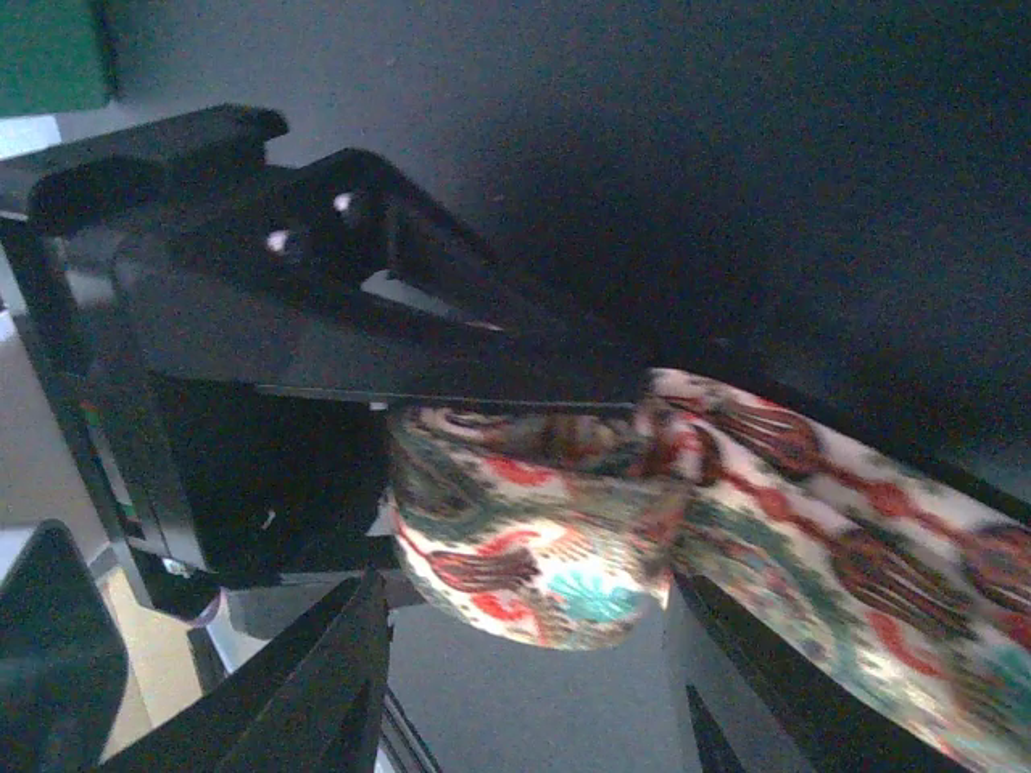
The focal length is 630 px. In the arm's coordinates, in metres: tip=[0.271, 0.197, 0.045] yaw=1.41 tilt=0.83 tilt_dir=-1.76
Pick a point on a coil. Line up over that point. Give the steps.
Coil: at (532, 548)
Going straight down, the gripper lands at: (560, 585)
Offset right in the picture ≈ -0.005 m
Offset up in the picture ≈ 0.006 m
Picture right, in the arm's axes = (cos(yaw), sin(yaw)) = (cos(1.41), sin(1.41)) = (0.160, 0.987)
Picture up, in the arm's axes = (-sin(yaw), cos(yaw)) = (-0.987, 0.160)
Move = offset right × picture right + offset up × picture up = -0.005 × (0.160, 0.987) + 0.006 × (-0.987, 0.160) = (-0.007, -0.004) m
Target = tip + move = (0.271, 0.197) + (-0.007, -0.004) = (0.264, 0.193) m
Length of the move = √((-0.007)² + (-0.004)²) = 0.008 m
Lined up to begin with (within 0.02 m)? 0.008 < 0.02, so yes
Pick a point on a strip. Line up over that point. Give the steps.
Strip: at (870, 564)
Going straight down, the gripper lands at: (560, 585)
Offset right in the picture ≈ 0.035 m
Offset up in the picture ≈ 0.012 m
Picture right, in the arm's axes = (cos(yaw), sin(yaw)) = (cos(1.41), sin(1.41)) = (0.160, 0.987)
Picture up, in the arm's axes = (-sin(yaw), cos(yaw)) = (-0.987, 0.160)
Move = offset right × picture right + offset up × picture up = 0.035 × (0.160, 0.987) + 0.012 × (-0.987, 0.160) = (-0.006, 0.036) m
Target = tip + move = (0.271, 0.197) + (-0.006, 0.036) = (0.265, 0.233) m
Length of the move = √((-0.006)² + 0.036²) = 0.036 m
Lined up to begin with (within 0.02 m)? 0.036 ≥ 0.02, so no
